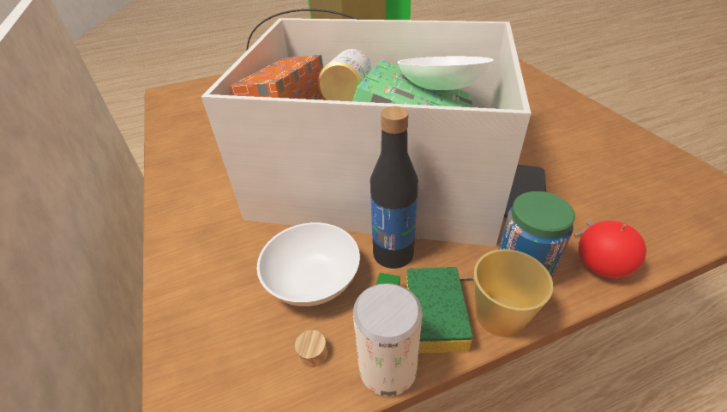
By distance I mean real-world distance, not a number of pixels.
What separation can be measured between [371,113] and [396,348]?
0.878 feet

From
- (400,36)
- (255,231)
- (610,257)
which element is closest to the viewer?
(610,257)

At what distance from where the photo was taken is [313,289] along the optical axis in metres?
0.547

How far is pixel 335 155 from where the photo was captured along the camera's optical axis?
536 mm

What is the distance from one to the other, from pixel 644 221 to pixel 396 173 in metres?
0.425

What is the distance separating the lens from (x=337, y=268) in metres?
0.570

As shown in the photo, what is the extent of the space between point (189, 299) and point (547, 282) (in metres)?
0.458

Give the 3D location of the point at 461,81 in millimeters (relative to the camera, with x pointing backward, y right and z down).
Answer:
(-583, 142, -180)

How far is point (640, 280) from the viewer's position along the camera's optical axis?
540 millimetres

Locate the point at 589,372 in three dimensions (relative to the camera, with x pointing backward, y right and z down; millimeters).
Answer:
(-1063, 597, 441)

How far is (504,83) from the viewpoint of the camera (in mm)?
611

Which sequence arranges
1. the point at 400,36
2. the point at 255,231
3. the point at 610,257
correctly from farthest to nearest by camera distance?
the point at 400,36, the point at 255,231, the point at 610,257

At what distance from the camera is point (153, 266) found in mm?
595

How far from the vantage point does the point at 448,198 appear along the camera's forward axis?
550 millimetres

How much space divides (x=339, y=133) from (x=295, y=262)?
0.651 feet

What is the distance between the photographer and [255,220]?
2.147ft

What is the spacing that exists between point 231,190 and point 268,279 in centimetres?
25.0

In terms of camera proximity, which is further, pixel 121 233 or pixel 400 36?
pixel 121 233

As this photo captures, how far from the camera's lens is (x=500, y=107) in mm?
632

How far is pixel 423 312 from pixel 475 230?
16.4 centimetres

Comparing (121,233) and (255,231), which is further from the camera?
(121,233)

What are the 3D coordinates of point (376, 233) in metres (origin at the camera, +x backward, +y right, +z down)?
(-0.541, 0.018, 0.037)

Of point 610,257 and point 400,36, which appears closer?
point 610,257
